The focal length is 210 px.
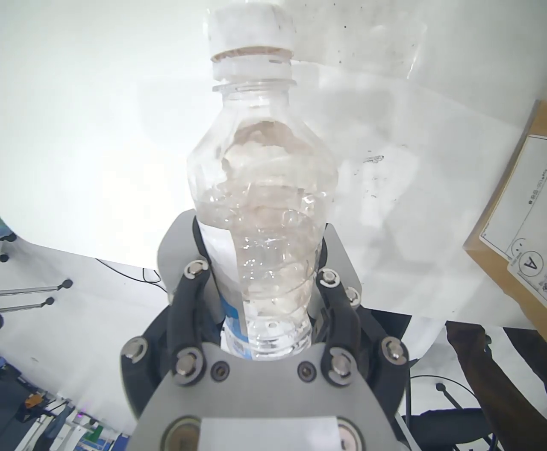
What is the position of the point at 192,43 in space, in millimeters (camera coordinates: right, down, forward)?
(-45, -112, 117)

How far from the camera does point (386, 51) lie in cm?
10.3

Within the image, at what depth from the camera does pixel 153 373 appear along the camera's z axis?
63mm

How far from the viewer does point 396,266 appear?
17.4cm

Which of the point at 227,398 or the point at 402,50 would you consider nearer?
the point at 227,398

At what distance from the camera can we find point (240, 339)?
106 millimetres

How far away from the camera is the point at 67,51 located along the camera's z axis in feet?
0.418

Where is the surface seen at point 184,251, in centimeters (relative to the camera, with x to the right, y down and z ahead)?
(-4.0, 1.2, 10.0)

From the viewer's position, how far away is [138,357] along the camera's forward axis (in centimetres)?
6.5

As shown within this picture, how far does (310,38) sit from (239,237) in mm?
117

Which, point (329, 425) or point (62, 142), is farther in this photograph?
point (62, 142)

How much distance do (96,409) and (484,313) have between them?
15.409ft

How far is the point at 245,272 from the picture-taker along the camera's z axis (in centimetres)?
8.6

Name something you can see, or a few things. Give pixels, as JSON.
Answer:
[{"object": "clear plastic bottle", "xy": [260, 171]}]

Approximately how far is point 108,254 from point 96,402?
4.072 metres

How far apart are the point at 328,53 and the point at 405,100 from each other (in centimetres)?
5.2

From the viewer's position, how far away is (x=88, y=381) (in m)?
2.273

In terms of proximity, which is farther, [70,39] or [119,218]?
[119,218]
